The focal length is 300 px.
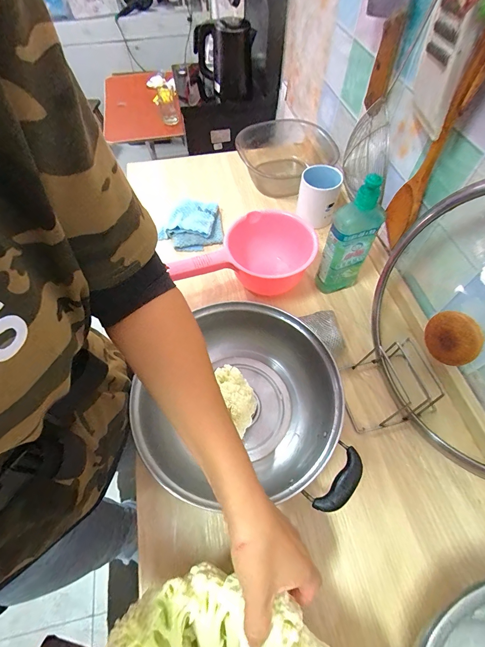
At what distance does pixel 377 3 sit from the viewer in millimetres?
448

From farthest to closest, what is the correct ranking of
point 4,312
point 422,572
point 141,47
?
point 141,47, point 422,572, point 4,312

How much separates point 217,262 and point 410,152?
14.42 inches

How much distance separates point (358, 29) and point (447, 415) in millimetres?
678

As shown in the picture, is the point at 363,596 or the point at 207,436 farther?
the point at 363,596

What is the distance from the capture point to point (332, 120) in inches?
26.85

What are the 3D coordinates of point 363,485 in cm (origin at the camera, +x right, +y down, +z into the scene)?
(16.4, 22.1, 40.8)

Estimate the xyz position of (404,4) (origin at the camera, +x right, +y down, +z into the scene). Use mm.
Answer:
(209, -410, 385)

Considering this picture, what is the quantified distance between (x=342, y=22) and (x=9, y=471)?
34.45 inches

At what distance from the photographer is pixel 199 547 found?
373 mm

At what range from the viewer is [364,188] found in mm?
416

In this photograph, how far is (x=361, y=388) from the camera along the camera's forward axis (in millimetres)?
474

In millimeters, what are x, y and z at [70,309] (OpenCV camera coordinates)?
(-128, -11, 224)

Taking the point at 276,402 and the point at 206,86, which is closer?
the point at 276,402

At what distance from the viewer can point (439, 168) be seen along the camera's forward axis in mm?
433

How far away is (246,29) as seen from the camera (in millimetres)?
884

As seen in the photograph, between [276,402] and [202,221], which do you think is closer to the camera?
[276,402]

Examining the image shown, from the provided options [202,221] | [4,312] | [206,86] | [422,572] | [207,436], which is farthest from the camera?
[206,86]

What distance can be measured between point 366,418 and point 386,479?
0.083 metres

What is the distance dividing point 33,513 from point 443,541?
46.6 centimetres

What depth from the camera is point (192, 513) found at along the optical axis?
1.280 feet

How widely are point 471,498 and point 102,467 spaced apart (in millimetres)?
478

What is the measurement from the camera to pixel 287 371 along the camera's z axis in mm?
479
